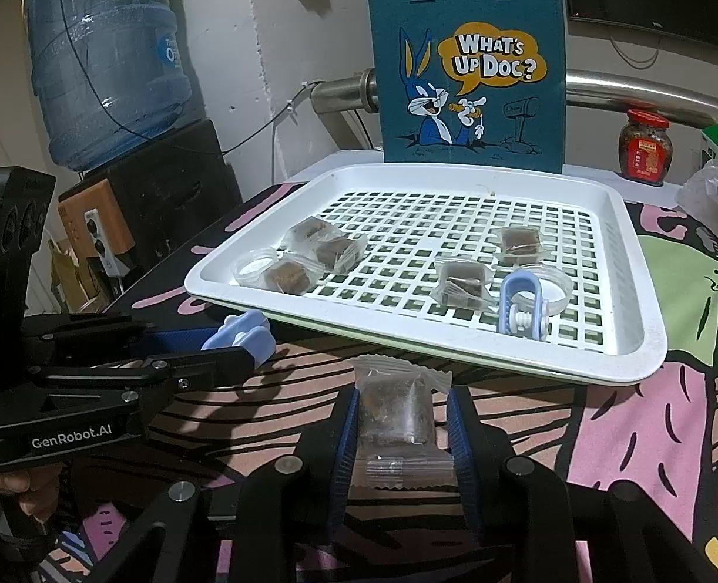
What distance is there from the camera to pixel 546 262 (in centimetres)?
23.4

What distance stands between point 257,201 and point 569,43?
1.430m

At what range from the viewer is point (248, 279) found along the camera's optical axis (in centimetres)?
27.7

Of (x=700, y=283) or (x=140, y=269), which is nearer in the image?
(x=700, y=283)

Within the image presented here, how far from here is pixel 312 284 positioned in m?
0.252

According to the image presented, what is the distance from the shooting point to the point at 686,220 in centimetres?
26.2

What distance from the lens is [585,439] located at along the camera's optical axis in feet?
0.439

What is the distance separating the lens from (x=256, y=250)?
1.018 feet

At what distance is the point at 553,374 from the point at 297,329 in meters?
0.164

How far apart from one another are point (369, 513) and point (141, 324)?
0.150m

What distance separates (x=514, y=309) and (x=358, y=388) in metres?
0.098

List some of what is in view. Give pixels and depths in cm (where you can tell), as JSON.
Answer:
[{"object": "blue water jug", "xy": [105, 45]}, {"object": "wrapped brown candy", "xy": [396, 415], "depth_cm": 11.5}, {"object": "red-lidded jar", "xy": [646, 145], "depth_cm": 33.8}]

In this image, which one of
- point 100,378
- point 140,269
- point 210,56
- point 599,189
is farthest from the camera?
point 210,56

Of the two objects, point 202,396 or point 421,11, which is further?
point 421,11

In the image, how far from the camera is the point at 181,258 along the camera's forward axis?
37.6 centimetres

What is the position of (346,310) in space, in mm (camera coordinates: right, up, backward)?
(-7, -10, -186)

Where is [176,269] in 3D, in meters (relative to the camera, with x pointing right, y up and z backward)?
(-0.199, 0.025, -0.356)

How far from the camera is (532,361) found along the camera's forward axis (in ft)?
0.453
